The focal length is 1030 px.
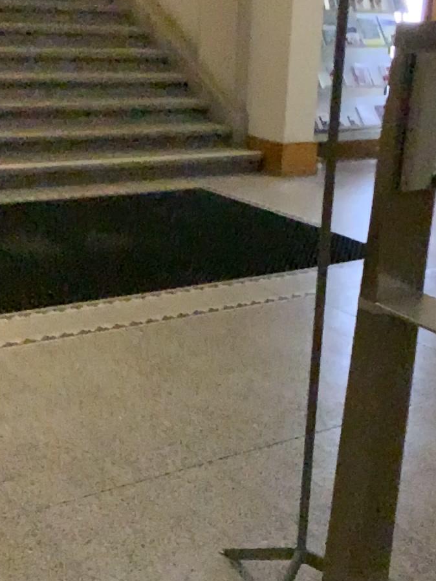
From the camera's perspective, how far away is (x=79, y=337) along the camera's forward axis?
413cm

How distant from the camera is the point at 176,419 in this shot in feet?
11.2

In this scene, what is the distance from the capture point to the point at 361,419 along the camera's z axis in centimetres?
205

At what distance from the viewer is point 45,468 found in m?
3.03

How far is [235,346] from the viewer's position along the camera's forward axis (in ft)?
13.5

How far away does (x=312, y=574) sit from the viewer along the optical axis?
2535mm

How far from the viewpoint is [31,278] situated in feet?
15.8

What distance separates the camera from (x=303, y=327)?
434 cm

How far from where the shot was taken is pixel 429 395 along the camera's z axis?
367 cm
